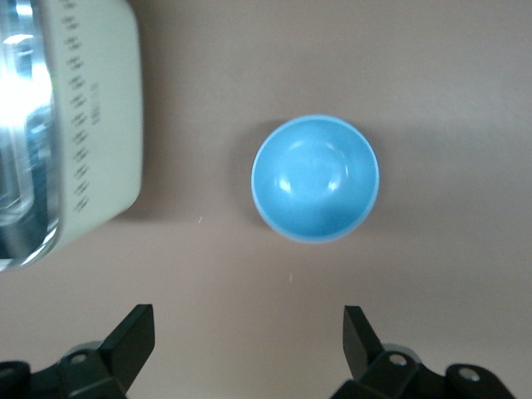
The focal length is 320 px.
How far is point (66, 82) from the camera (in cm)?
21.7
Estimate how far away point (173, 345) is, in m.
0.45
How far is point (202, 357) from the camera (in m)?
0.45
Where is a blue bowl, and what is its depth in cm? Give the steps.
Pixel: (314, 174)
Edges: (251, 178), (378, 178)
Size in the image = 378 - 251 = 127 px
Actual size ≈ 13.5 cm
Depth = focal length · actual size / size in the image = 320 · 13.5 / 127 = 34.0 cm
